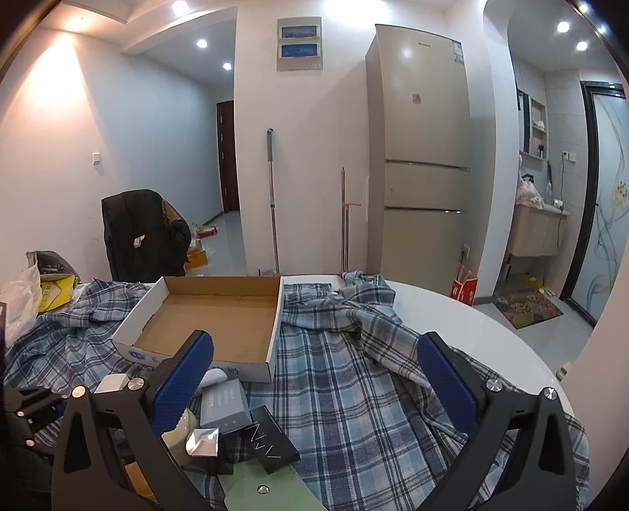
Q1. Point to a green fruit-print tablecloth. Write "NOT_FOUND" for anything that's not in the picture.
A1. NOT_FOUND

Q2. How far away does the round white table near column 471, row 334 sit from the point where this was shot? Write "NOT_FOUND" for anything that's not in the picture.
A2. It's 12.3 in away.

